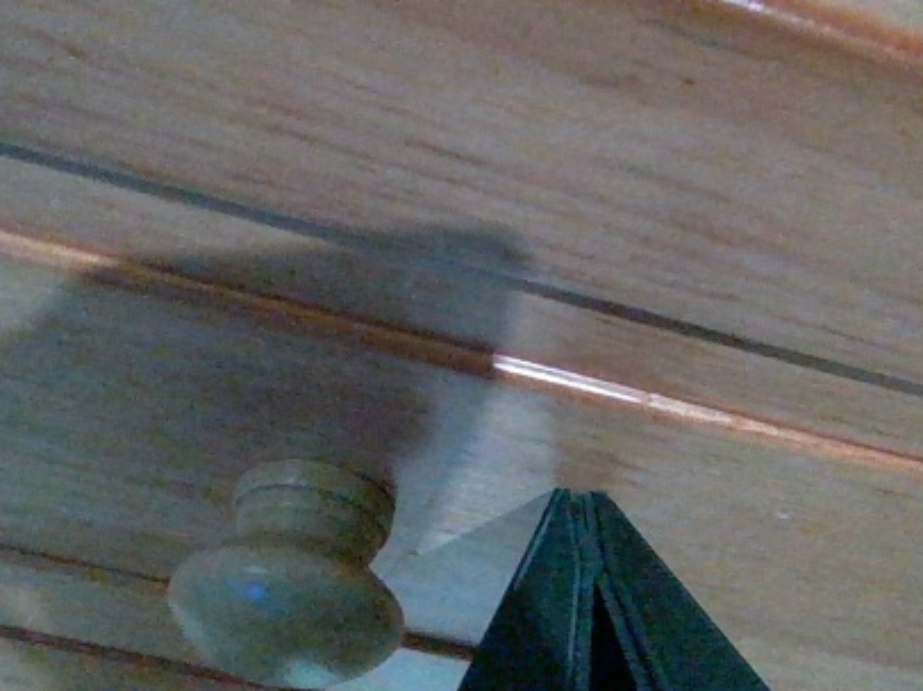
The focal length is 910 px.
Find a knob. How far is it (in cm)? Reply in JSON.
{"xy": [285, 605], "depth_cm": 8.8}
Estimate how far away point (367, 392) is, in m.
0.09
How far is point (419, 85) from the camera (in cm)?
6.2
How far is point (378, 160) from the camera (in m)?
0.07
